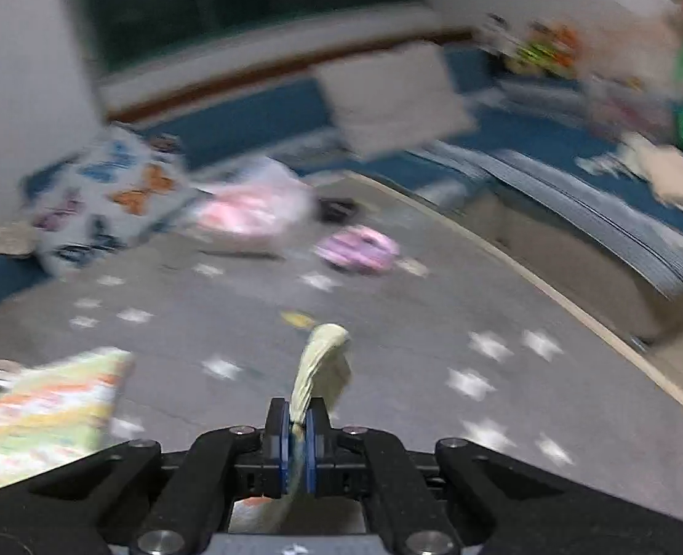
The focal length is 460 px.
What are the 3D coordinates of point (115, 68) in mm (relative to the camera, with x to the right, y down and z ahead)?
(-1245, -1209, 2173)

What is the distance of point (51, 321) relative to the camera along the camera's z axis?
1.574 feet

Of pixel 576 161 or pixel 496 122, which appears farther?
pixel 496 122

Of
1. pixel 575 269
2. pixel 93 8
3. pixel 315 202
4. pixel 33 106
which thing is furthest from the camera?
pixel 93 8

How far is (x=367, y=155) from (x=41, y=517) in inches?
75.30

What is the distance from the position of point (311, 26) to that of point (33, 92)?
1.54 m

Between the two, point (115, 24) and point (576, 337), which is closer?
point (576, 337)

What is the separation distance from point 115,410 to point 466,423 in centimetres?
26.4

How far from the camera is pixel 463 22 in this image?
7.716 ft

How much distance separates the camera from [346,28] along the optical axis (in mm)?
2426

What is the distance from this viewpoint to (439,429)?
260 mm

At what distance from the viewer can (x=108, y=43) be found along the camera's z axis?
2104 millimetres

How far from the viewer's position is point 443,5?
2.45 meters

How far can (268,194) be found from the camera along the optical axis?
0.49m

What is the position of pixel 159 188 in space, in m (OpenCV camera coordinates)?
(-0.648, -0.326, 1.533)

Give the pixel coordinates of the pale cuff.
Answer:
[323, 359]

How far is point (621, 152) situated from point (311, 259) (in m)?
1.31

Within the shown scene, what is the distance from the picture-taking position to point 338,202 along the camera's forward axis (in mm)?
557
